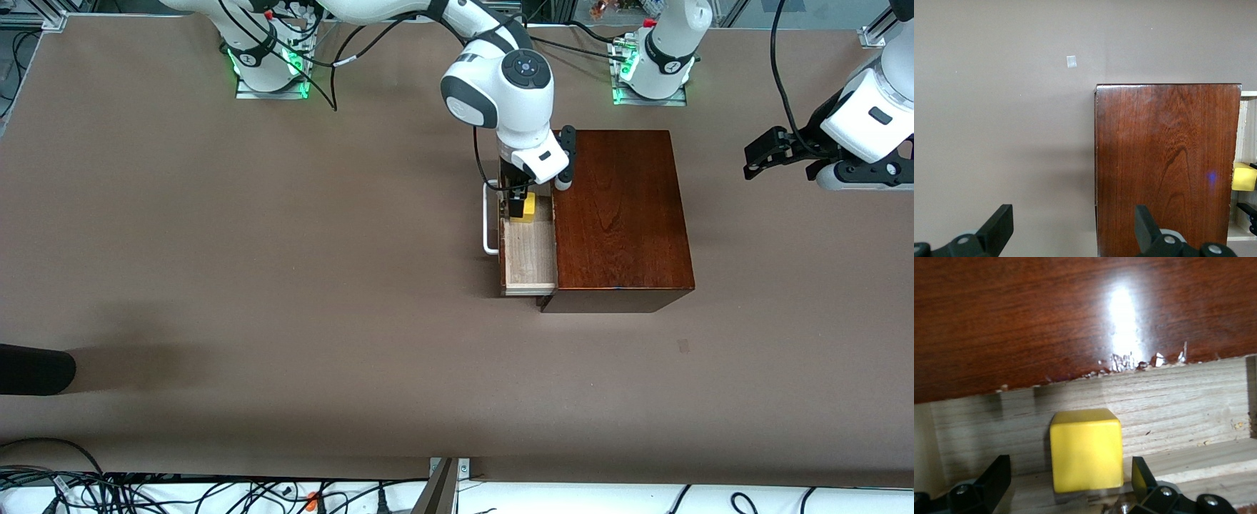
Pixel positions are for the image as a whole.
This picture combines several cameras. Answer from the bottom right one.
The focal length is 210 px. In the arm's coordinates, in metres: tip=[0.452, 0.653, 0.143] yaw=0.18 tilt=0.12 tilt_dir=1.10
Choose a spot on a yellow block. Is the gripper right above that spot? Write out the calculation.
Yellow block: pixel (1086, 449)
Spot straight below the gripper: (1073, 461)
Error right in the picture ≈ 0.009 m
Error up in the picture ≈ 0.016 m
Picture right, in the arm's axes = (cos(yaw), sin(yaw)) = (cos(0.18), sin(0.18)) = (0.984, 0.179)
Picture up, in the arm's axes = (-sin(yaw), cos(yaw)) = (-0.179, 0.984)
Move = error right · picture right + error up · picture up = 0.009 · (0.984, 0.179) + 0.016 · (-0.179, 0.984) = (0.006, 0.017) m
Target = tip + move = (0.452, 0.653) + (0.006, 0.017) = (0.458, 0.670) m
Distance to move = √(0.006² + 0.017²) = 0.018 m
Lined up (within 0.02 m)? 0.018 < 0.02, so yes
